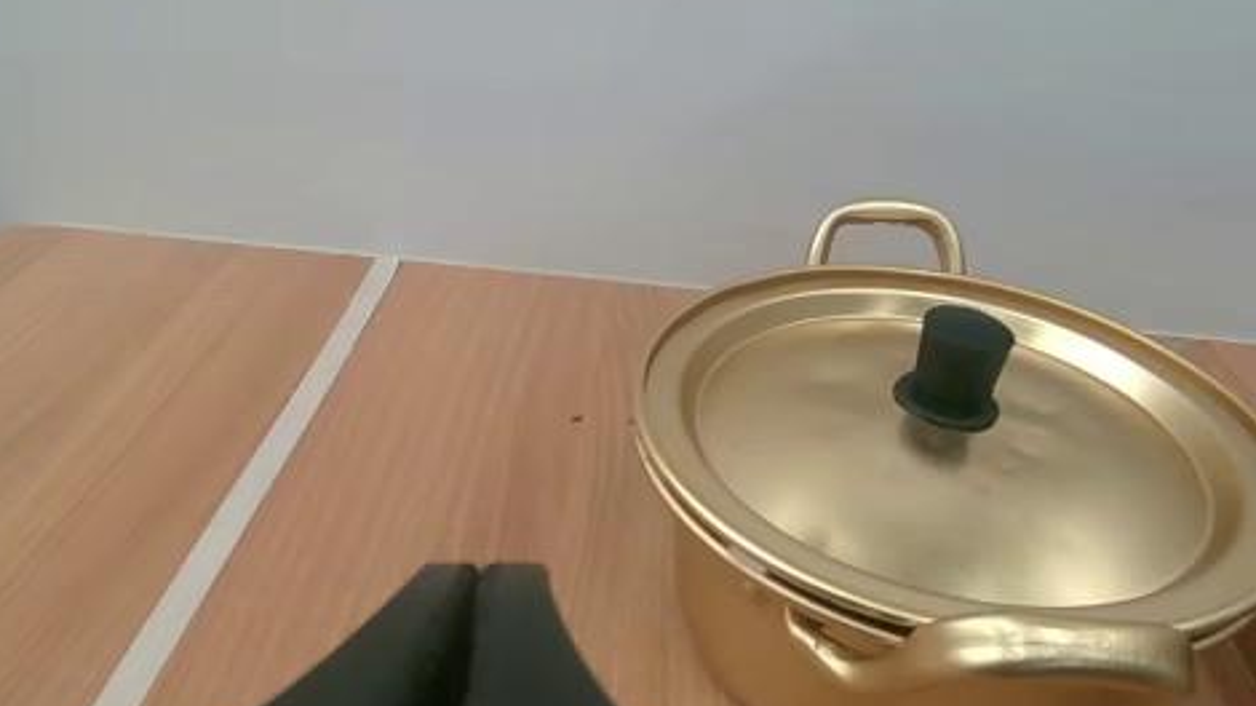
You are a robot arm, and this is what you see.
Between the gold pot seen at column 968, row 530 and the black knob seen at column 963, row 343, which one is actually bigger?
The gold pot.
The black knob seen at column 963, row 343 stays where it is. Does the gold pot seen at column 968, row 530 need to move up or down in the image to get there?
Up.
